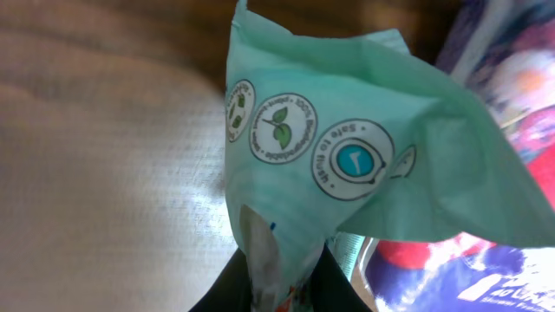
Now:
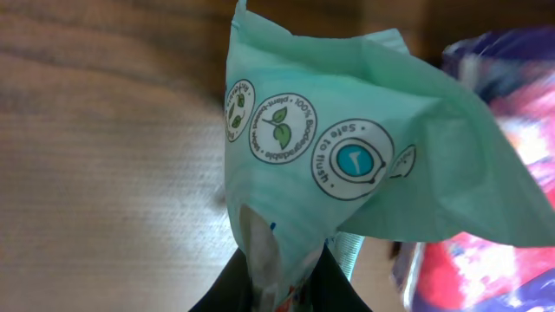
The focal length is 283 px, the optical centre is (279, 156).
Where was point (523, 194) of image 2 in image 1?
on the gripper
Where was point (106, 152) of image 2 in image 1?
[148, 143]
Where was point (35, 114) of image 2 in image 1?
[78, 105]
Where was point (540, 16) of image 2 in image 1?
out of view
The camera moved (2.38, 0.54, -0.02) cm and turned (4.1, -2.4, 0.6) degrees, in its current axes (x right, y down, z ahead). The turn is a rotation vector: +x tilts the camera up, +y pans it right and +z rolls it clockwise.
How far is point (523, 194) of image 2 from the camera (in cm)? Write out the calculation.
Match in image 1: it moves with the camera, so can't triangulate
Depth by eye ≈ 7.2 cm
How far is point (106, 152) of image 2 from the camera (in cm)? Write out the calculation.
Match in image 1: (148, 143)
Lens distortion: small
Without the rotation = (148, 143) rotated by (-4.1, 2.4, -0.6) degrees = (162, 165)
Parallax in x = 162 - 106 = 56 px
Pixels from centre = 162 - 279 = -117 px
Depth = (focal length * move right - pixels from centre * move ahead) / parallax = (283 * 2.38 - (-117) * (-0.02)) / 56 = (673.54 - 2.34) / 56 = 671.2 / 56 = 12.0 cm
